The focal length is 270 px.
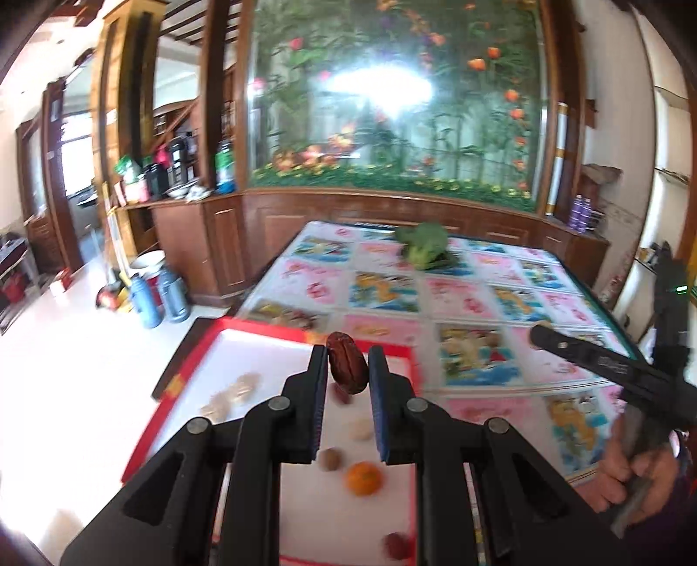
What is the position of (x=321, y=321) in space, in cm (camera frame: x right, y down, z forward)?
(-3.7, 5.2, 40.7)

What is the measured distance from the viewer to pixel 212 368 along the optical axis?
29.0 centimetres

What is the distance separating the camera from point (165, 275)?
134.5 cm

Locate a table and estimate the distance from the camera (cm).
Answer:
(471, 301), 46.3 cm

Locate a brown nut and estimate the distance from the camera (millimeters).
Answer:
(328,459), 198 millimeters

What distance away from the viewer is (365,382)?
0.364ft

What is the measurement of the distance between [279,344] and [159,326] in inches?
60.64

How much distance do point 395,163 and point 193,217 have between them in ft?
3.756

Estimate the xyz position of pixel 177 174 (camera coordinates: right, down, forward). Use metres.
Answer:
(-1.081, -0.724, 1.370)

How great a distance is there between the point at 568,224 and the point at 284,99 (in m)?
1.823

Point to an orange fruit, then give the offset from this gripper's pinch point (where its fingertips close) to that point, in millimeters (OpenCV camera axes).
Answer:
[364, 478], offset (15, 121, 47)

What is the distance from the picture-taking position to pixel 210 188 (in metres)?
1.335

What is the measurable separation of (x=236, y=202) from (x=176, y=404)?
136.2cm

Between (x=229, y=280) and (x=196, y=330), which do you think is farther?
(x=229, y=280)

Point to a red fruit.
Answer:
(397, 545)

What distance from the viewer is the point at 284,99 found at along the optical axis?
115.8 centimetres

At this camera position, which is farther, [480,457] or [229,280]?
[229,280]

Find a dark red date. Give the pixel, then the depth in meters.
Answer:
(346, 368), 0.112 meters

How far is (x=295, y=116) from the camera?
1208 mm

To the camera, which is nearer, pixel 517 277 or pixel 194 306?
pixel 517 277

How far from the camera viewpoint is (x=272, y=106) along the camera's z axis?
3.874ft

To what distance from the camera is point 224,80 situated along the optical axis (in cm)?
114.3
